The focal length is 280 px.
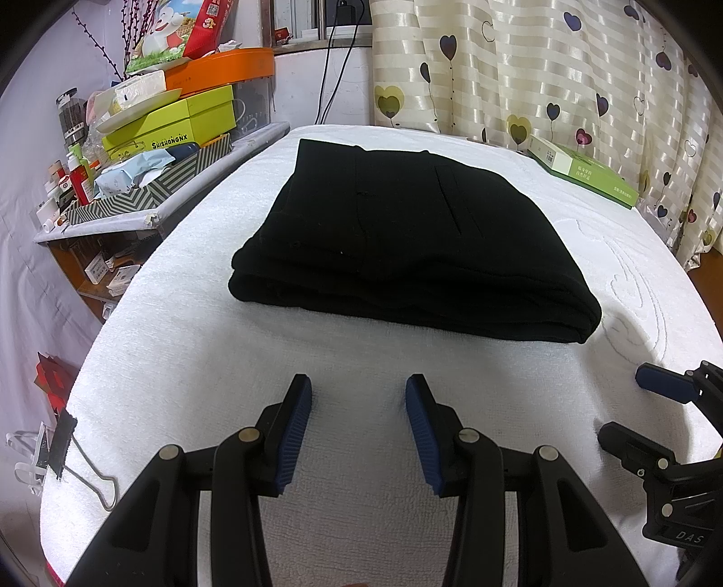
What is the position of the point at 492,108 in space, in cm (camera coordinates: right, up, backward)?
(29.2, 43.9, -42.6)

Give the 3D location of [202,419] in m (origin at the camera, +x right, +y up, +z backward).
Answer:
(-0.072, -0.051, -0.109)

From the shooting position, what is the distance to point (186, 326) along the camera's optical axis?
0.142m

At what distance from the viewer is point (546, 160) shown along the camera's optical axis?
1.186 ft

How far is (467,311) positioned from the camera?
4.72 inches

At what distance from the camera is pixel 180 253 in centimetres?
18.8

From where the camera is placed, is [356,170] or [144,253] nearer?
[356,170]

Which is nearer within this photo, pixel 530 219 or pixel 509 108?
pixel 530 219

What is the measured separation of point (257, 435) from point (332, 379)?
54mm

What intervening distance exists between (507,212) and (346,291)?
11.8cm

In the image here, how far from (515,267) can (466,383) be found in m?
0.059

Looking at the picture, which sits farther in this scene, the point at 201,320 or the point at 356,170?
the point at 356,170

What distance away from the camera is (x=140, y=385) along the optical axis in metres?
0.116

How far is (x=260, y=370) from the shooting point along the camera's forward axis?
127mm

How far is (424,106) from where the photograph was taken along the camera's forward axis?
0.423 meters

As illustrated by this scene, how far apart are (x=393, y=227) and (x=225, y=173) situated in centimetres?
41.2

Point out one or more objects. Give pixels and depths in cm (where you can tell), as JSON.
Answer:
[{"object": "lime shoebox", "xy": [181, 122], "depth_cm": 30.3}, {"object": "green box", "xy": [583, 174]}, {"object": "white towel-covered table", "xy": [190, 352], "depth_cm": 13.1}, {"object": "black pants", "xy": [407, 244], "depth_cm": 11.9}, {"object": "binder clip", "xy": [60, 444]}]

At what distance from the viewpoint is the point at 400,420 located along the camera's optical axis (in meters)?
0.113
